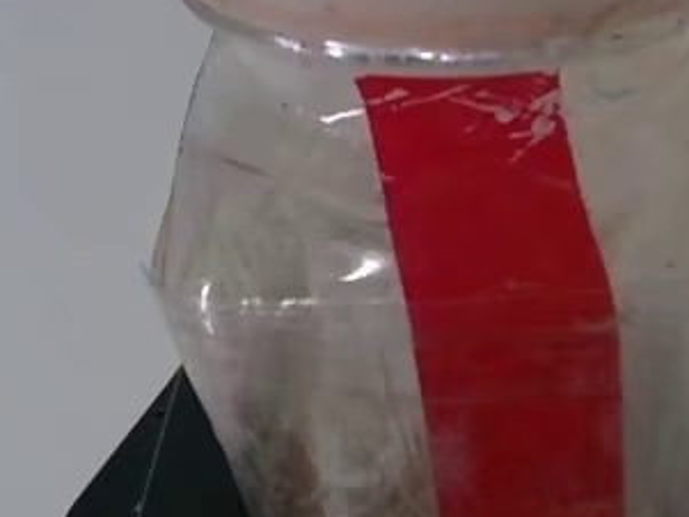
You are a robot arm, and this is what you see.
Please report the distance between the lens and the surface at column 566, row 431. -> 6.2 cm
Along the viewing direction, how far away is the surface at column 317, row 490? -> 6.5 cm
Camera-to-surface at column 449, row 490 range? -> 6.3 cm
What's the distance from my viewpoint to the surface at column 147, row 481? -> 6.9 cm
